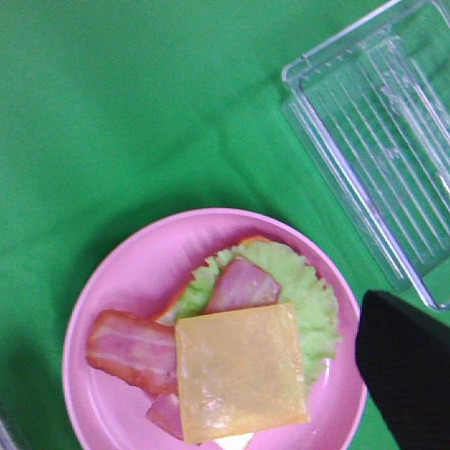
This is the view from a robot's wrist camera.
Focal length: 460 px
What's the left-right and up-down distance between where the gripper is pointing and the bacon seen at [131, 347]? Answer in a sentence.

To point right at the bacon seen at [131, 347], I need to shift 2.5 cm left and 12.8 cm down.

Relative to the gripper's current aim, how far over and up or down is the cheese seen at [240, 370]? Answer in a sentence.

Aligning the claw with the cheese seen at [240, 370] in the tool frame takes 4.8 cm right and 14.4 cm down.

In this picture, the plate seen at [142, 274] is left of the gripper or right? Answer in a sentence.

In the photo, the plate is found to the left of the gripper.

Along the direction of approach, how far does the cheese seen at [240, 370] lie ahead of the tips? Answer in a sentence.

The remaining forward travel before the fingers are even with the cheese seen at [240, 370] is 15.1 cm.

Forward distance along the tool axis, fingertips to the plate? Answer in a sentence.

The approach depth from the fingertips to the plate is about 19.0 cm.

